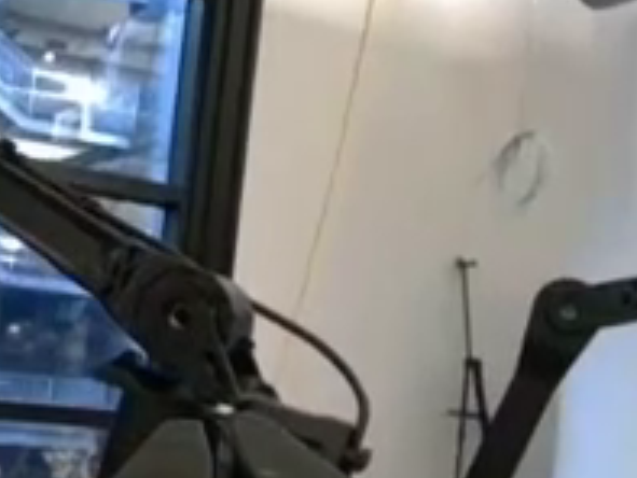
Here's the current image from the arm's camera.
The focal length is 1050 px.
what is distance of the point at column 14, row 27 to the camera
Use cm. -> Approx. 336.1 centimetres
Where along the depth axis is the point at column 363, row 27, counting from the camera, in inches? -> Approx. 134.4 inches
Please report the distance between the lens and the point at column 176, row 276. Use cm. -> Approx. 59.8 centimetres
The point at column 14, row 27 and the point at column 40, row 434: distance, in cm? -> Approx. 135.3 centimetres
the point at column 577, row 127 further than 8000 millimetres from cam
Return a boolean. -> False
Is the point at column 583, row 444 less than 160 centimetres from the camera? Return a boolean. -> False
